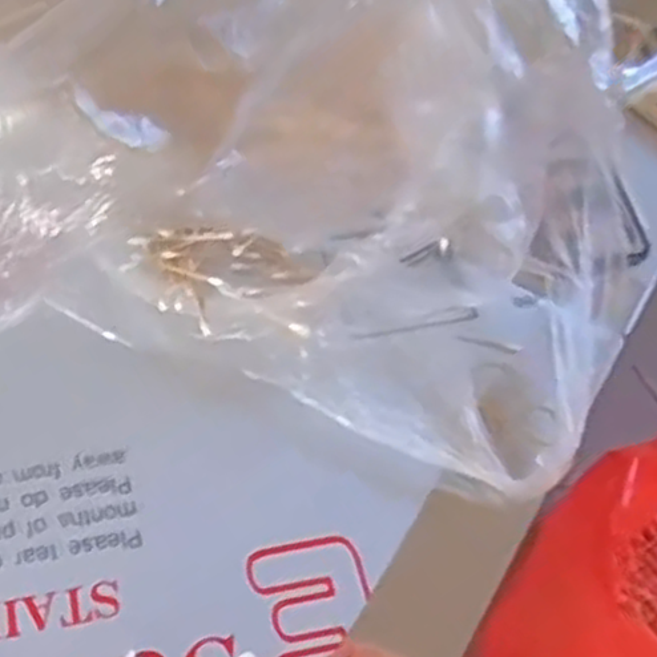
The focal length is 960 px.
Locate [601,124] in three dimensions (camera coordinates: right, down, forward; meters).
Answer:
(0.200, -0.150, 0.769)

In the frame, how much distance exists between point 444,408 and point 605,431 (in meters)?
0.61

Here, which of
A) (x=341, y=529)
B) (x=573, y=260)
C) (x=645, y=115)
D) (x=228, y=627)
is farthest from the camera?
(x=645, y=115)

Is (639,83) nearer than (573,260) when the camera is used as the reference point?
No

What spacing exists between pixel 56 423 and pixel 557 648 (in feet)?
1.58

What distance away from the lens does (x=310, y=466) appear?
61.6 centimetres

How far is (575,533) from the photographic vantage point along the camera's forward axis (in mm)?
801

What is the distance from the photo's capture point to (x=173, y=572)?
56.4 centimetres

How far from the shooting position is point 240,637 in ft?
1.80

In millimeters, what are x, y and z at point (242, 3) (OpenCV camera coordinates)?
(-68, -247, 759)

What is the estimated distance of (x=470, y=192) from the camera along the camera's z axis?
635 millimetres

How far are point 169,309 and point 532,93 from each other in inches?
11.59

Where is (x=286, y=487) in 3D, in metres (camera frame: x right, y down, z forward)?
(-0.027, 0.102, 0.609)

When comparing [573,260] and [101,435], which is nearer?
[101,435]

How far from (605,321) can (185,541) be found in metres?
0.31

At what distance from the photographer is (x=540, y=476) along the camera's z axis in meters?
0.61

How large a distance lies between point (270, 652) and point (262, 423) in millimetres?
144

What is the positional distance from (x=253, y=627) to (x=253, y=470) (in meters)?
0.10

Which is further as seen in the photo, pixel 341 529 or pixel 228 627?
pixel 341 529

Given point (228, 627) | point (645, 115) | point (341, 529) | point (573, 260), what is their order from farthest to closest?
point (645, 115) → point (573, 260) → point (341, 529) → point (228, 627)

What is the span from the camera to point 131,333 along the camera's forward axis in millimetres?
643

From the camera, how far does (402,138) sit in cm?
70.7

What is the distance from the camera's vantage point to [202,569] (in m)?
0.57
